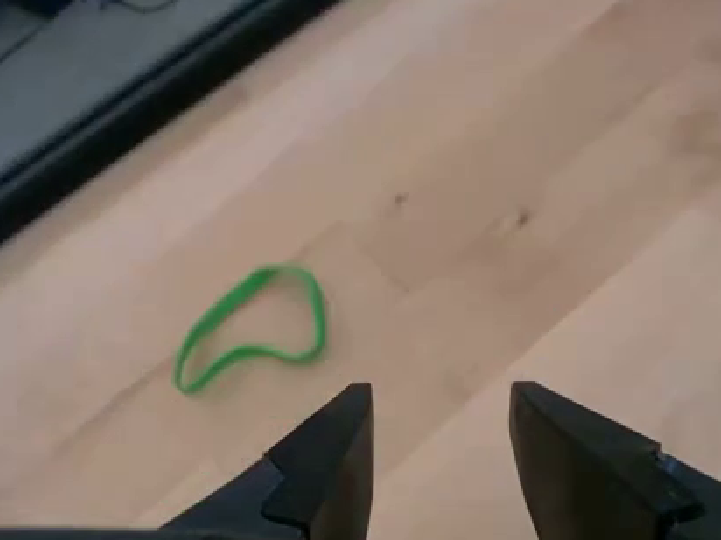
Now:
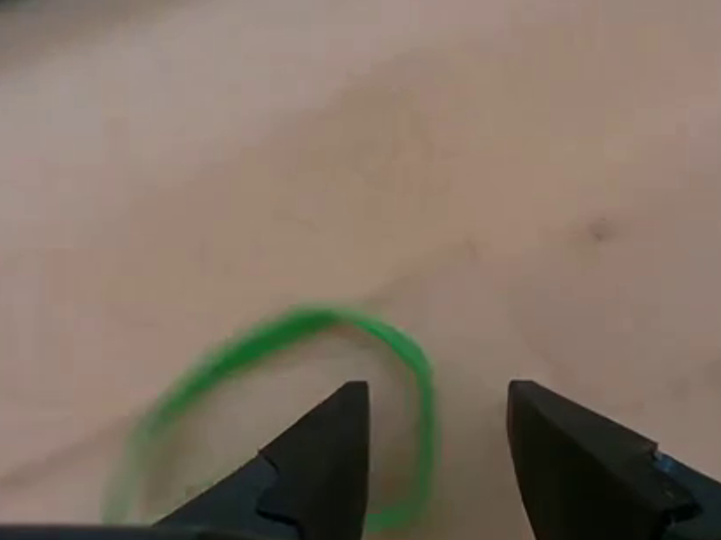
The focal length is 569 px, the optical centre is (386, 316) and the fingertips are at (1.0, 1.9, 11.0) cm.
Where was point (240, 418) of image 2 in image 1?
[232, 333]
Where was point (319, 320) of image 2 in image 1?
[269, 273]
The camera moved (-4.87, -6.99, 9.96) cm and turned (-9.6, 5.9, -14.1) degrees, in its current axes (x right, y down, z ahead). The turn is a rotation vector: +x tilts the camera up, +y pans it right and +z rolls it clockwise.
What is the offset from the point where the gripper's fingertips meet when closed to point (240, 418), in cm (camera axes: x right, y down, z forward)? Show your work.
Same point in image 1: (232, 333)
Lens distortion: small
With the camera's turn undone = (232, 333) rotated by (9.6, -5.9, 14.1) degrees = (177, 189)
Parallax in y = 189 - 418 = -229 px
Pixels from centre = 189 - 316 = -127 px
Depth = (focal length * move down - pixels from centre * move ahead) / parallax = (569 * (-6.99) - (-127) * 9.96) / (-229) = (-3977.31 - (-1264.92)) / (-229) = -2712.39 / (-229) = 11.8 cm
Right of the camera = (x - centre x) * depth / focal length = (240 - 386) * 11.8 / 569 = -3.0 cm
Down from the camera = (y - centre y) * depth / focal length = (418 - 316) * 11.8 / 569 = 2.1 cm
From the fingertips = (right, down, depth) - fingertips = (-3.0, 2.1, 11.8) - (1.0, 1.9, 11.0) = (-4.0, 0.2, 0.8) cm
Is that point where the fingertips would close? maybe
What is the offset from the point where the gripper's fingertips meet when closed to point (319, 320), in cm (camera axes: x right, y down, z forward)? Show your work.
Same point in image 1: (269, 273)
Lens distortion: small
With the camera's turn undone = (269, 273) rotated by (9.6, -5.9, 14.1) degrees = (229, 137)
Parallax in y = 137 - 320 = -183 px
Pixels from centre = 137 - 316 = -179 px
Depth = (focal length * move down - pixels from centre * move ahead) / parallax = (569 * (-6.99) - (-179) * 9.96) / (-183) = (-3977.31 - (-1782.84)) / (-183) = -2194.47 / (-183) = 12.0 cm
Right of the camera = (x - centre x) * depth / focal length = (319 - 386) * 12.0 / 569 = -1.4 cm
Down from the camera = (y - centre y) * depth / focal length = (320 - 316) * 12.0 / 569 = 0.1 cm
From the fingertips = (right, down, depth) - fingertips = (-1.4, 0.1, 12.0) - (1.0, 1.9, 11.0) = (-2.4, -1.8, 1.0) cm
Is that point where the fingertips would close? no
